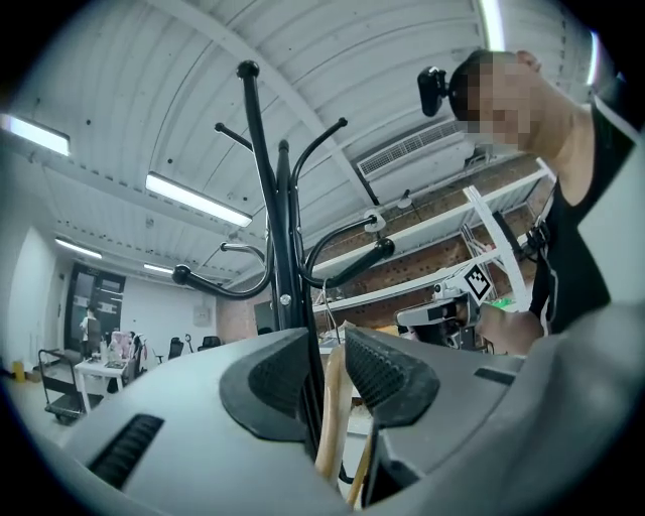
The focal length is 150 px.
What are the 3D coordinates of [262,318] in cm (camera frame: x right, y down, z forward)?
(-101.7, 103.3, 231.5)

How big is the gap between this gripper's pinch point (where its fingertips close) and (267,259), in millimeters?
128

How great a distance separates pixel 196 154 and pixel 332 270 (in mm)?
1993

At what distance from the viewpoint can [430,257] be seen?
61.98 inches

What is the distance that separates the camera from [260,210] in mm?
2123

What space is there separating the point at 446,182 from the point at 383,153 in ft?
3.191

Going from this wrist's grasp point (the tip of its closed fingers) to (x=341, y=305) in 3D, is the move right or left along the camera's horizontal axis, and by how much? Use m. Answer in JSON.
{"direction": "right", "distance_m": 0.150}

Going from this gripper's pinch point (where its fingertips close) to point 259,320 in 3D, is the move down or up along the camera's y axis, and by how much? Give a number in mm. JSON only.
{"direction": "down", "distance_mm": 1036}

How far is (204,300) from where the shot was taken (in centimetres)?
409.8

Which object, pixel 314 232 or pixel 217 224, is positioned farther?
pixel 314 232

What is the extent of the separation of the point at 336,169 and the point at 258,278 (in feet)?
9.266

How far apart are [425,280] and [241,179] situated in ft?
7.036

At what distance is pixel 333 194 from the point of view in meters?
2.077

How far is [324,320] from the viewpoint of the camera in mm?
2116

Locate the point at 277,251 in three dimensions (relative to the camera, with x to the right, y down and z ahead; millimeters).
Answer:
(-58, -7, 186)

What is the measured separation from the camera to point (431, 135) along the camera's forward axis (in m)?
1.088

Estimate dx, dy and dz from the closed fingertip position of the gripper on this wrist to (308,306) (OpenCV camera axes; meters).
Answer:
(-0.026, 0.007, 0.066)

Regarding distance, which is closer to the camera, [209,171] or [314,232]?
[209,171]

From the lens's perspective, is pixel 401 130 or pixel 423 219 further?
pixel 423 219

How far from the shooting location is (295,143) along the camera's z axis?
4.352 ft

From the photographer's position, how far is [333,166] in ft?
5.481

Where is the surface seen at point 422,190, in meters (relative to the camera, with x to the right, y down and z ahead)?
(1.268, -0.846, 1.670)

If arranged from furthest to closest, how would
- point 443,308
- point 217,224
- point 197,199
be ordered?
point 217,224 > point 197,199 > point 443,308

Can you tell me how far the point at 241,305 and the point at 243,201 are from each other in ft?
9.164

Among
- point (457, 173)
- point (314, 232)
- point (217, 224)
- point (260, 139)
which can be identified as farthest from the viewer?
point (314, 232)

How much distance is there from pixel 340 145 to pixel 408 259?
57.76 inches

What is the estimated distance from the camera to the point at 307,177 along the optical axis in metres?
1.769
